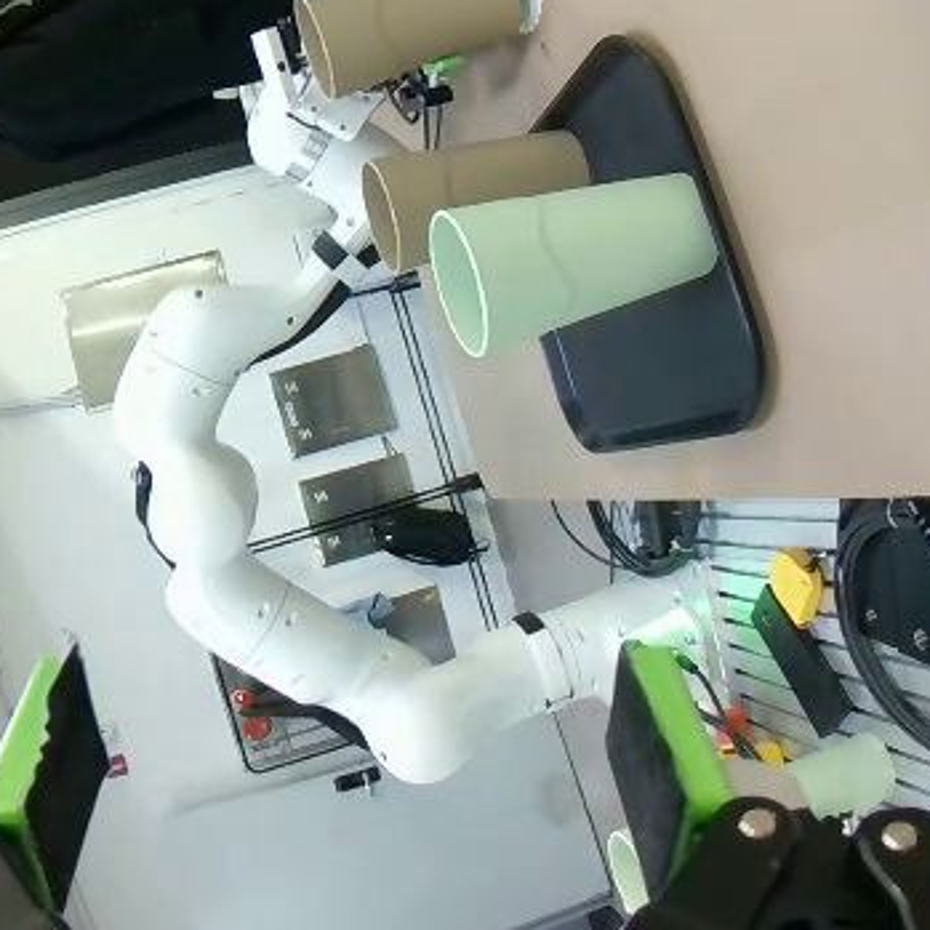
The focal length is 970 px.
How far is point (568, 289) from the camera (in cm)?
52.1
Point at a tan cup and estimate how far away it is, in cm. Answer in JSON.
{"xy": [377, 27], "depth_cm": 66.6}
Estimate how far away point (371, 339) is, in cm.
435.9
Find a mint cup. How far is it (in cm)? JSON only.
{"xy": [526, 267], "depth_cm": 51.1}
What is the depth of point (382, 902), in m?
3.99
